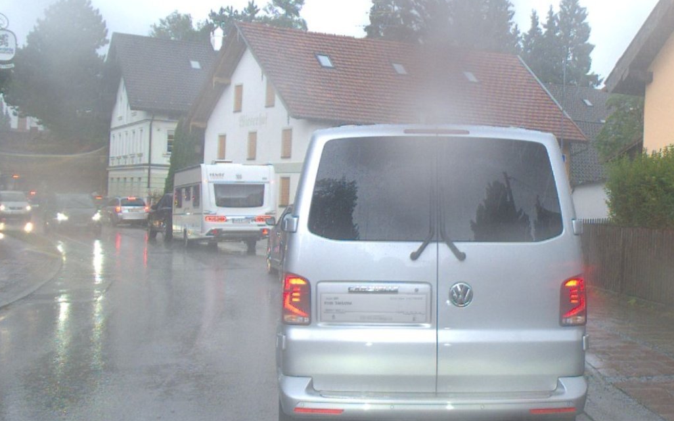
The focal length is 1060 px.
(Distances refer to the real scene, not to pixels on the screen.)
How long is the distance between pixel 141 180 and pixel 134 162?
2207mm

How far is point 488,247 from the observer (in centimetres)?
588

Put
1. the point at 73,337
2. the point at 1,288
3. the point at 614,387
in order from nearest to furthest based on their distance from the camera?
the point at 614,387 → the point at 73,337 → the point at 1,288

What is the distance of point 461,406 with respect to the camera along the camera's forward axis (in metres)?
5.78

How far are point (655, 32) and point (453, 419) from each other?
16.7m

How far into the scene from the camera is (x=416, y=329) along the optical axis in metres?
5.86

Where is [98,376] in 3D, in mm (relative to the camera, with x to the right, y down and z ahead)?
(-2120, 1415, 9701)

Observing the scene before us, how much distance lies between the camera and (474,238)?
19.2 ft

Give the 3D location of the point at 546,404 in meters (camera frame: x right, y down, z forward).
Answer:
(1.16, 1.03, 5.79)

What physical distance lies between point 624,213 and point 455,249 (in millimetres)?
11262

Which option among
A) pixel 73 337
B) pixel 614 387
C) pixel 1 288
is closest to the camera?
pixel 614 387

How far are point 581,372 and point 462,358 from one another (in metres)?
0.68

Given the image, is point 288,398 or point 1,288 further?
point 1,288

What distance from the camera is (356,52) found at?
51759 millimetres

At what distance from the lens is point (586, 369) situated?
5.82 m

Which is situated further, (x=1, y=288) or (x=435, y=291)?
(x=1, y=288)

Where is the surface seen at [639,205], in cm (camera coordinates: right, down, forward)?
(461, -6, 1588)

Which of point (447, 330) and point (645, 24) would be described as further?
point (645, 24)

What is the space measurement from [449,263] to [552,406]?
0.94m

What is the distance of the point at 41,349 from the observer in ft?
37.6

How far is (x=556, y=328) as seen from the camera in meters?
5.89

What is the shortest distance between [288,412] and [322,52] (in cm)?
4565

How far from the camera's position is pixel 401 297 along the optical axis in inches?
232
